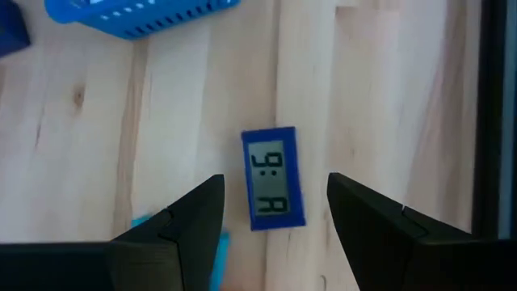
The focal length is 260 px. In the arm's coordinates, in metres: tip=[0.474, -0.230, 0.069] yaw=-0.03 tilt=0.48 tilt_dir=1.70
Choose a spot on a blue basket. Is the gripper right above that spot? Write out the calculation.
Blue basket: pixel (130, 19)
Spot straight below the gripper: (282, 185)
Gap right in the image: about -0.093 m
Gap up in the image: about 0.101 m
Image right, in the arm's axes = (cos(yaw), sin(yaw)) = (cos(-0.03), sin(-0.03)) = (1.000, -0.030)
Image up, in the arm's axes = (-sin(yaw), cos(yaw)) = (0.030, 1.000)
Move = gap right * image right + gap up * image up = -0.093 * (1.000, -0.030) + 0.101 * (0.030, 1.000) = (-0.090, 0.104) m
Goal = tip + move = (0.474, -0.230) + (-0.090, 0.104) = (0.384, -0.126) m
Distance to move = sqrt((-0.090)^2 + 0.104^2) = 0.138 m
Lined up (within 0.02 m)? 0.138 >= 0.02, so no
